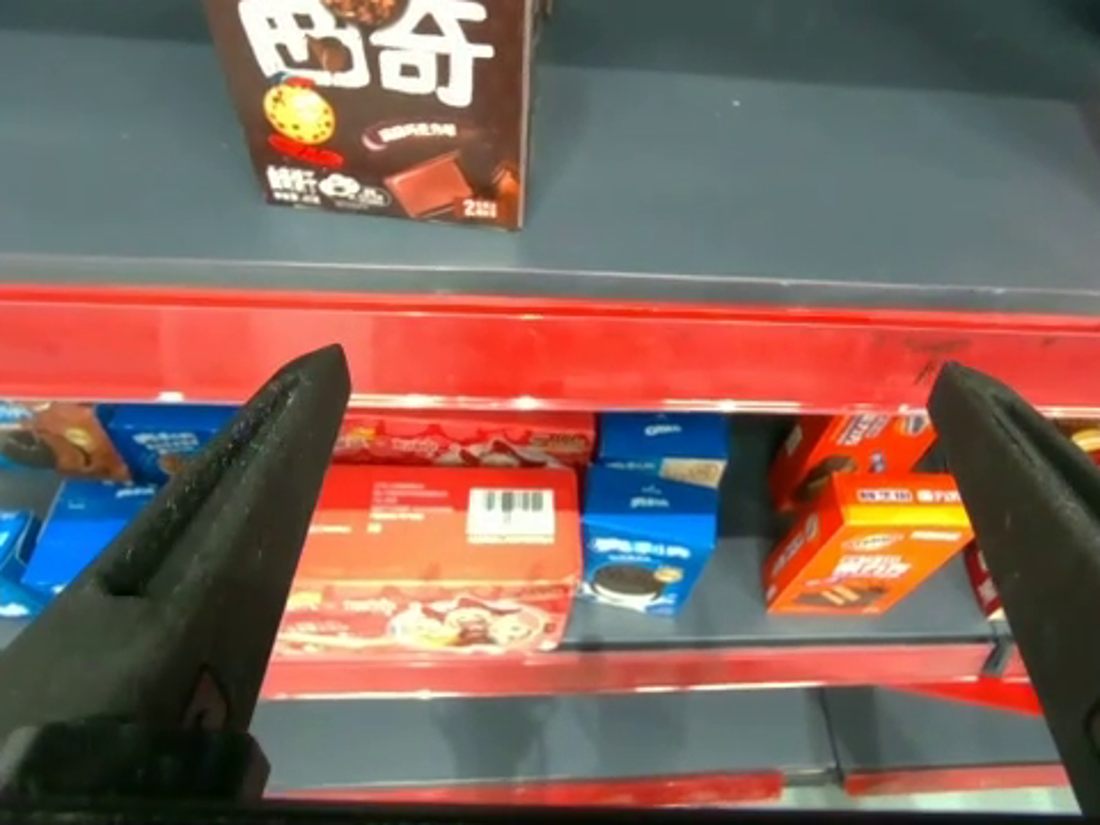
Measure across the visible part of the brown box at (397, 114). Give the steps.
True size ≈ 8.7 cm
Edges: (239, 114), (528, 114)
Size in pixels = 528 − 239 = 289 px
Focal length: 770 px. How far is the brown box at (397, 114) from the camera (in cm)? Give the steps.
Depth = focal length × true size / size in pixels = 770 × 8.7 / 289 = 23.2 cm
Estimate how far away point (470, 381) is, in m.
0.263
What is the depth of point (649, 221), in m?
0.275
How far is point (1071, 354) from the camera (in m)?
0.276
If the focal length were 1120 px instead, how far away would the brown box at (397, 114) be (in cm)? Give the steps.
Depth = focal length × true size / size in pixels = 1120 × 8.7 / 289 = 33.7 cm
